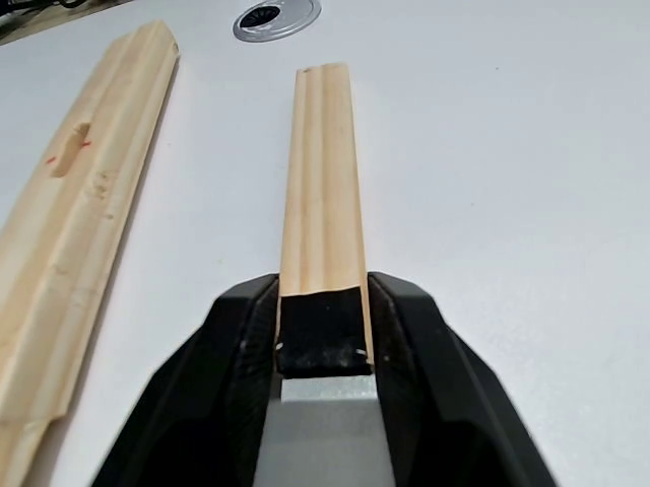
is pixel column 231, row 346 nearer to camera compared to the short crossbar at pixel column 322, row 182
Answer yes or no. yes
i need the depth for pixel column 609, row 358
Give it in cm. 9.2 cm.
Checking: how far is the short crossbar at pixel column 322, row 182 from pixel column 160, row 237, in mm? Straight line: 80 mm.
